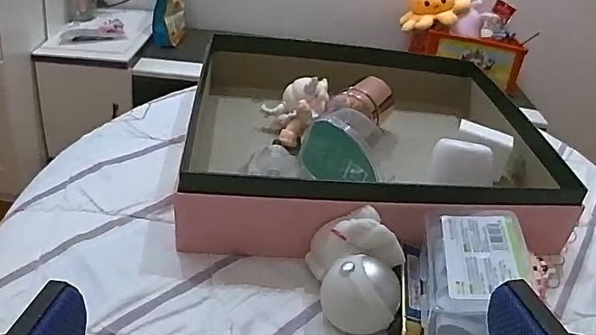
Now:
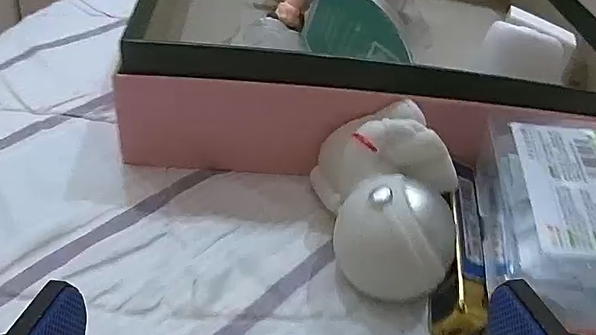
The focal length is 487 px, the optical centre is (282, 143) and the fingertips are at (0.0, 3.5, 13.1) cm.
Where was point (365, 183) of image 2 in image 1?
[339, 260]
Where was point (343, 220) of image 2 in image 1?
[325, 284]
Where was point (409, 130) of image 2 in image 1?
[368, 225]
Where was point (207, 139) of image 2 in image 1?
[234, 235]
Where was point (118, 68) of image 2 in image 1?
[175, 189]
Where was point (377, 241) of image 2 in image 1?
[345, 297]
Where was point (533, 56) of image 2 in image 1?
[467, 165]
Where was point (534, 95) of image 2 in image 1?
[462, 195]
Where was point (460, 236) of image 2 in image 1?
[405, 293]
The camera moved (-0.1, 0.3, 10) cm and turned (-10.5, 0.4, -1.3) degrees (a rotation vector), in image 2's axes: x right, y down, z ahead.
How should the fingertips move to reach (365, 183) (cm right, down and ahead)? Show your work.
Match in image 1: (339, 260)
Lens distortion: small
Corrected for the turn = (339, 260) rotated by (10.5, -0.4, 1.3) degrees = (332, 170)
Shift in x = 332 - 365 = -33 px
Pixels from centre = 332 - 282 = 50 px
Depth = (focal length * move right - pixels from centre * move ahead) / shift = (487 * (-0.1) - 50 * 10) / (-33) = (-48.7 - 500) / (-33) = -548.7 / (-33) = 16.6 cm
Right of the camera = (x - centre x) * depth / focal length = (365 - 282) * 16.6 / 487 = 2.8 cm
Down from the camera = (y - centre y) * depth / focal length = (183 - 143) * 16.6 / 487 = 1.4 cm
Offset = (right, down, depth) - fingertips = (2.8, 1.4, 16.6) - (0.0, 3.5, 13.1) = (2.8, -2.1, 3.5) cm
Between the fingers? no
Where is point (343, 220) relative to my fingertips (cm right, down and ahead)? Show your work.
Match in image 1: (325, 284)
Lens distortion: too large to triangulate
Depth by eye ≈ 16.0 cm
Right of the camera = (x - centre x) * depth / focal length = (343 - 282) * 16.0 / 487 = 2.0 cm
Down from the camera = (y - centre y) * depth / focal length = (220 - 143) * 16.0 / 487 = 2.5 cm
Offset = (right, down, depth) - fingertips = (2.0, 2.5, 16.0) - (0.0, 3.5, 13.1) = (2.0, -1.0, 2.9) cm
Between the fingers? no
